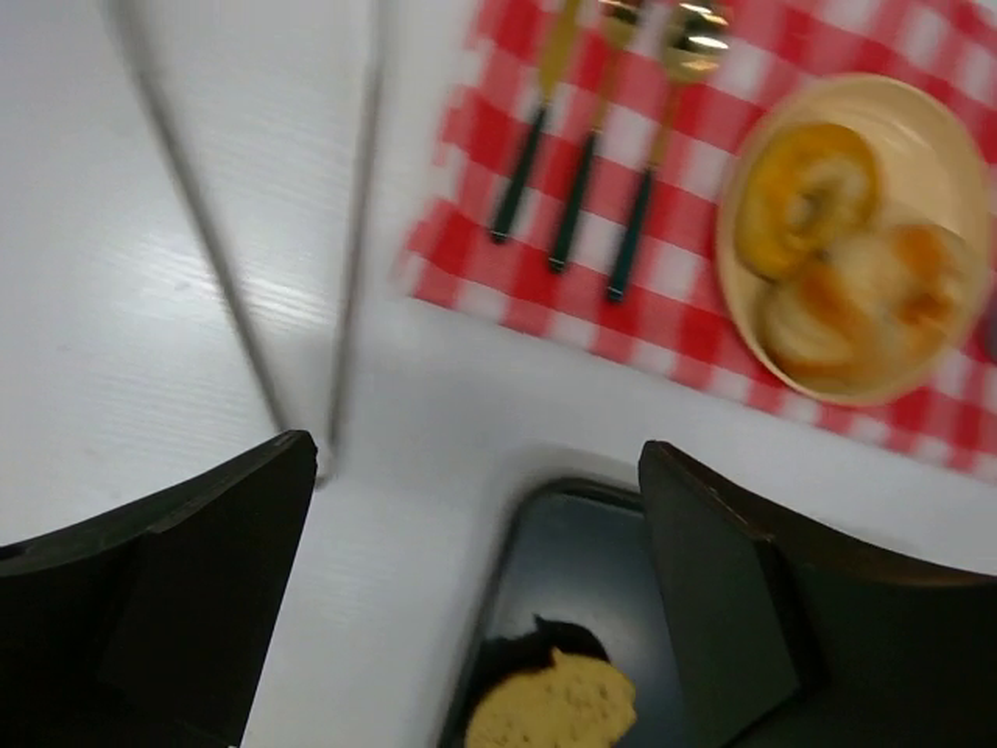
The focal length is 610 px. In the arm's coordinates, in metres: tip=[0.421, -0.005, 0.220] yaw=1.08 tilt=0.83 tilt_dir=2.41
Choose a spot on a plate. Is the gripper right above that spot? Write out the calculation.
Plate: pixel (932, 164)
Spot straight below the gripper: (400, 379)
Offset right in the image ≈ 0.337 m
Offset up in the image ≈ 0.137 m
Image right, in the arm's axes = (cos(yaw), sin(yaw)) = (cos(1.08), sin(1.08)) = (0.471, 0.882)
Image up, in the arm's axes = (-sin(yaw), cos(yaw)) = (-0.882, 0.471)
Move = offset right * image right + offset up * image up = 0.337 * (0.471, 0.882) + 0.137 * (-0.882, 0.471) = (0.038, 0.362) m
Goal = tip + move = (0.421, -0.005) + (0.038, 0.362) = (0.459, 0.357) m
Length of the move = sqrt(0.038^2 + 0.362^2) = 0.364 m
Lined up (within 0.02 m)? 0.364 >= 0.02, so no
